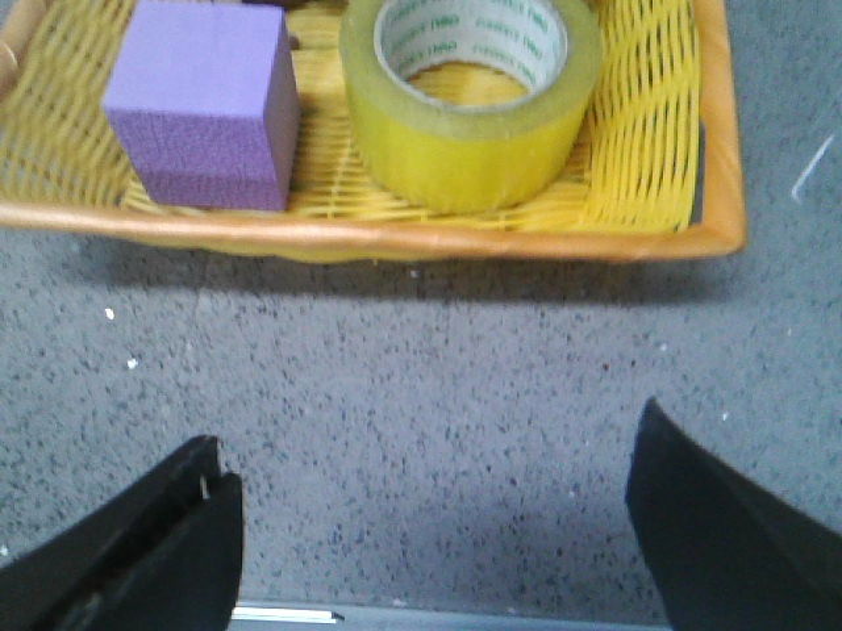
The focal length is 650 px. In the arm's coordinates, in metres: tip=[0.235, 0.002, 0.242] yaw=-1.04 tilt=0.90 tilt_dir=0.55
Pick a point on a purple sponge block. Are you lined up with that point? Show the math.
Purple sponge block: pixel (200, 104)
Where the gripper would land if it went straight down: (446, 581)
Offset right in the picture ≈ -0.086 m
Offset up in the picture ≈ 0.161 m
Picture right, in the arm's axes = (cos(yaw), sin(yaw)) = (cos(-1.04), sin(-1.04)) = (0.506, -0.862)
Picture up, in the arm's axes = (-sin(yaw), cos(yaw)) = (0.862, 0.506)
Move = offset right × picture right + offset up × picture up = -0.086 × (0.506, -0.862) + 0.161 × (0.862, 0.506) = (0.095, 0.156) m
Target = tip + move = (0.235, 0.002) + (0.095, 0.156) = (0.330, 0.158) m
Distance to move = √(0.095² + 0.156²) = 0.183 m
Lined up (within 0.02 m)? 0.183 ≥ 0.02, so no
